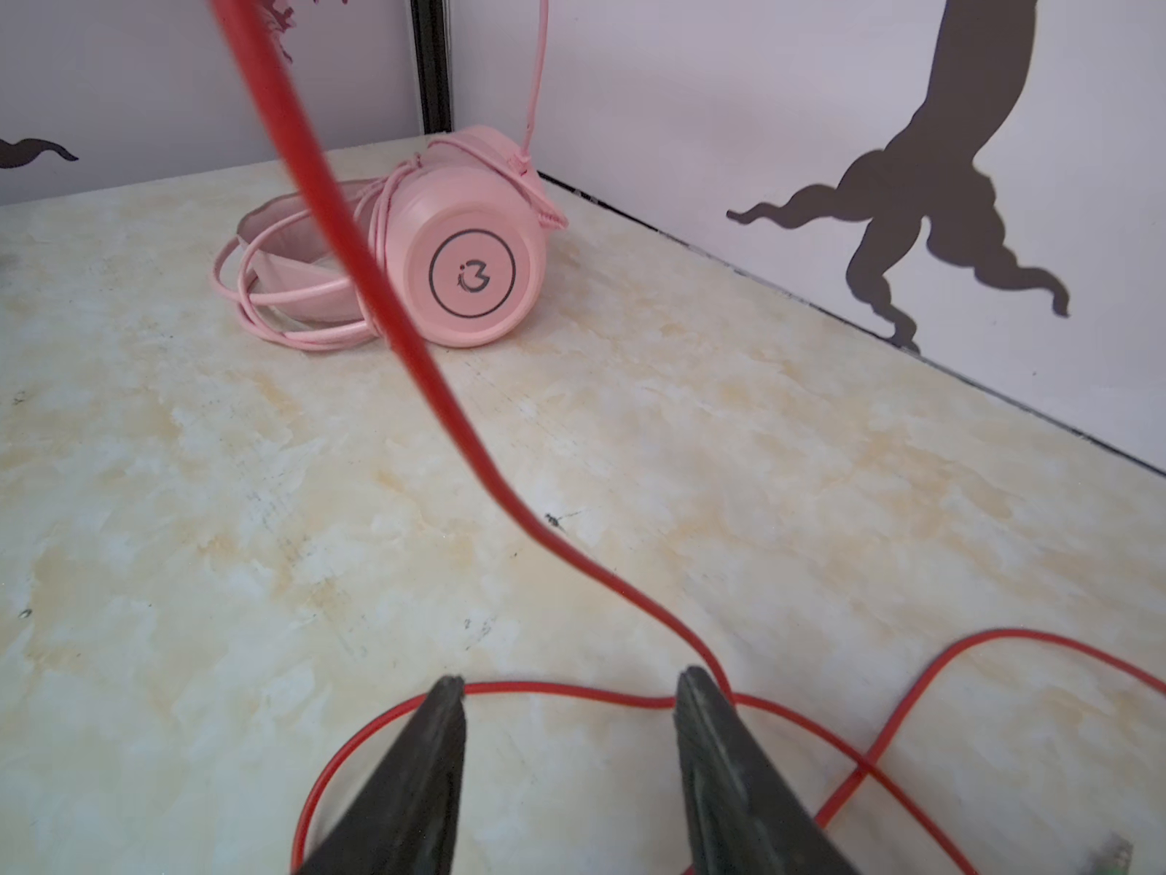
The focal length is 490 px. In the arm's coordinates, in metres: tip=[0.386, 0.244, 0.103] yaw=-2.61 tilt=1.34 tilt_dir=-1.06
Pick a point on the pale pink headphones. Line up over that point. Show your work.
Pale pink headphones: pixel (460, 214)
Going straight down, the gripper lands at: (537, 827)
Error right in the picture ≈ -0.057 m
Error up in the picture ≈ 0.229 m
Picture right, in the arm's axes = (cos(yaw), sin(yaw)) = (cos(-2.61), sin(-2.61)) = (-0.862, -0.507)
Picture up, in the arm's axes = (-sin(yaw), cos(yaw)) = (0.507, -0.862)
Move = error right × picture right + error up × picture up = -0.057 × (-0.862, -0.507) + 0.229 × (0.507, -0.862) = (0.165, -0.168) m
Target = tip + move = (0.386, 0.244) + (0.165, -0.168) = (0.551, 0.076) m
Length of the move = √(0.165² + (-0.168)²) = 0.235 m
Already lined up (within 0.02 m)? 0.235 ≥ 0.02, so no
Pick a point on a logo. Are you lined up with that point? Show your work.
Logo: pixel (479, 275)
Going straight down, the gripper lands at: (537, 827)
Error right in the picture ≈ -0.047 m
Error up in the picture ≈ 0.232 m
Picture right, in the arm's axes = (cos(yaw), sin(yaw)) = (cos(-2.61), sin(-2.61)) = (-0.862, -0.507)
Picture up, in the arm's axes = (-sin(yaw), cos(yaw)) = (0.507, -0.862)
Move = error right × picture right + error up × picture up = -0.047 × (-0.862, -0.507) + 0.232 × (0.507, -0.862) = (0.158, -0.176) m
Target = tip + move = (0.386, 0.244) + (0.158, -0.176) = (0.544, 0.068) m
Length of the move = √(0.158² + (-0.176)²) = 0.237 m
Lined up (within 0.02 m)? 0.237 ≥ 0.02, so no
